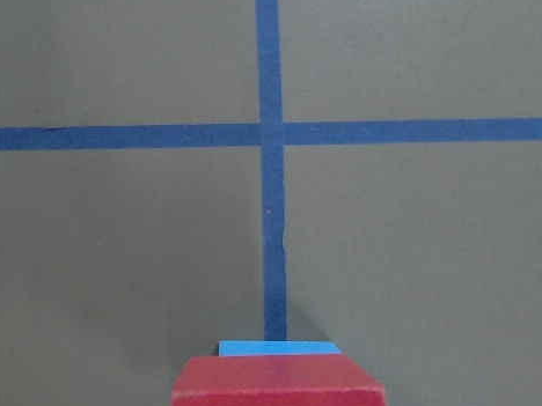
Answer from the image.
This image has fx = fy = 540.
Pixel 163,339 — depth? Give it in cm. Reply in plain English. Roughly 23.1 centimetres from the viewpoint.
Of pixel 341,403 and pixel 496,39, which sits deeper in the scene? Reply in plain English. Pixel 496,39 is deeper.
How far back from the lens is pixel 363,12? Give it in cm. Reply in plain English. It's roughly 24.0 centimetres from the lens.
How far does pixel 304,76 lie from the point of view of this shot? Give it in cm. Reply in plain English. That's 23.8 centimetres.
